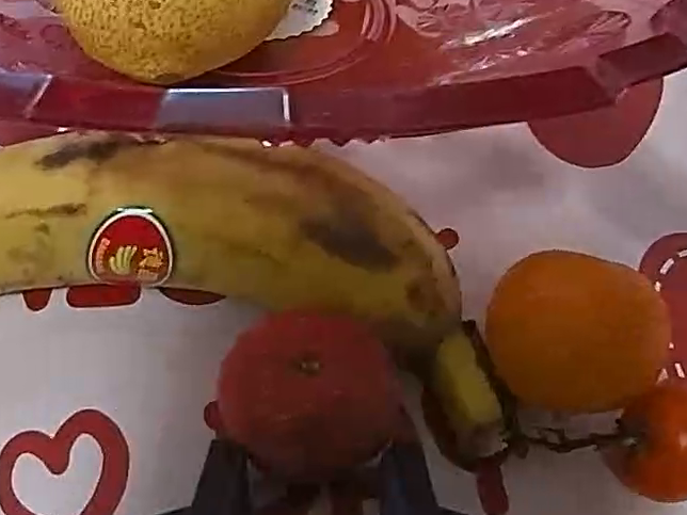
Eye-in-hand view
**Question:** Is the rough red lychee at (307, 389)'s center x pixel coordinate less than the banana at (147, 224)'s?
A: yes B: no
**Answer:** B: no

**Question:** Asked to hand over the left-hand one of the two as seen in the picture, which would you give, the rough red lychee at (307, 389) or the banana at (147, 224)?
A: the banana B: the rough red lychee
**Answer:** A: the banana

